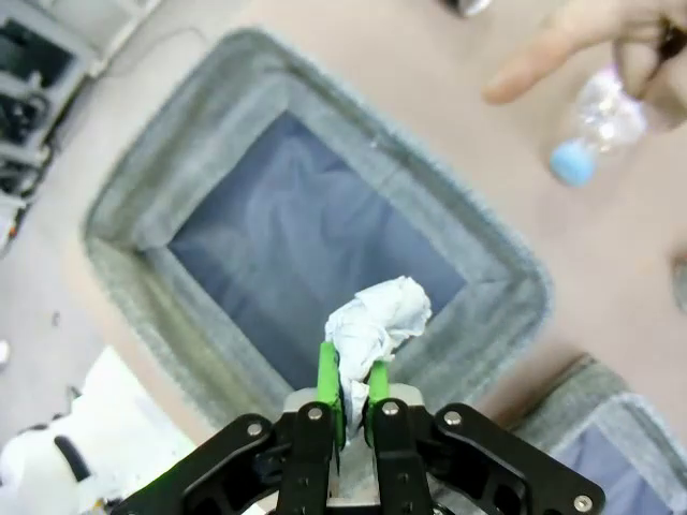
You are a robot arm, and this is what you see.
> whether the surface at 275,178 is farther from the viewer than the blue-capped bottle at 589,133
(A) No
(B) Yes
B
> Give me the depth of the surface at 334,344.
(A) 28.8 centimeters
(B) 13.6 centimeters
B
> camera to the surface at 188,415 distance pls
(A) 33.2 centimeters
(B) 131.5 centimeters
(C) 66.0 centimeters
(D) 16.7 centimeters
A
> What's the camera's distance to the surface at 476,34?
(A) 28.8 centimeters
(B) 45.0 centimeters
A
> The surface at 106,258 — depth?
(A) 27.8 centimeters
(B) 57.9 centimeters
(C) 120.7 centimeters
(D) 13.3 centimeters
A
